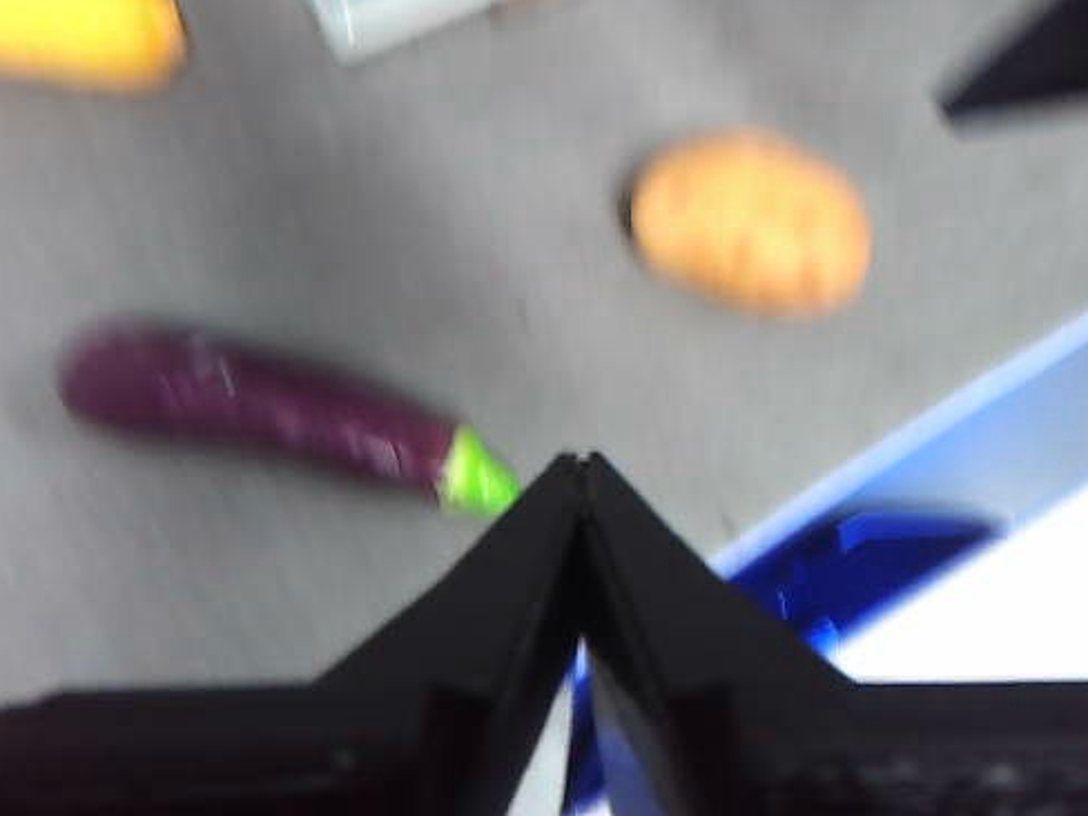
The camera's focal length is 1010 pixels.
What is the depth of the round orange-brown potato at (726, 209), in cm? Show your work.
Real size ≈ 9.7 cm
Edge pixels: (641, 174), (865, 266)
Size in pixels = √((865 − 641)² + (266 − 174)²) = 242 px
Depth = focal length × real size / size in pixels = 1010 × 9.7 / 242 = 40.5 cm
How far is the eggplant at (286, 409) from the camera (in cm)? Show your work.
Real size ≈ 15.5 cm
Edge pixels: (68, 359), (497, 459)
Size in pixels = √((497 − 68)² + (459 − 359)²) = 441 px
Depth = focal length × real size / size in pixels = 1010 × 15.5 / 441 = 35.5 cm
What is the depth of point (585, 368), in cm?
40.4
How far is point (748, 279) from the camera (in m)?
0.399
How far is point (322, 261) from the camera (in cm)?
41.4
